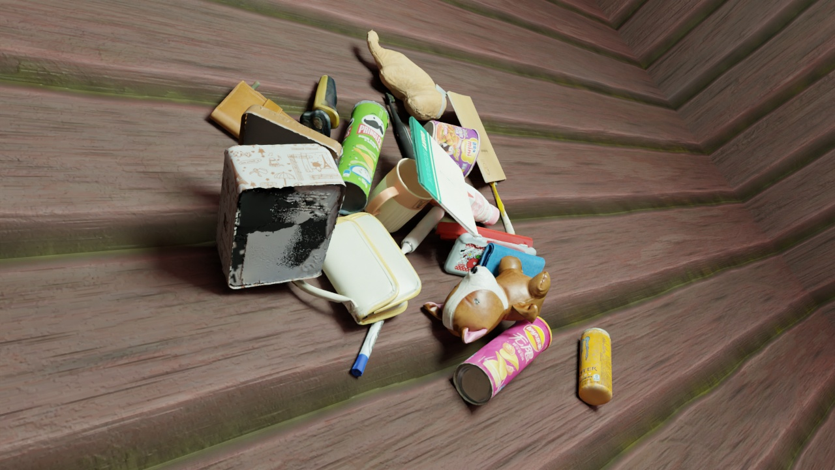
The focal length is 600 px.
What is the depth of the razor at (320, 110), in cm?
106.7
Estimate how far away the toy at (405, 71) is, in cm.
126.3
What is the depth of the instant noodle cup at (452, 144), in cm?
118.9
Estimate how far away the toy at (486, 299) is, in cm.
96.6
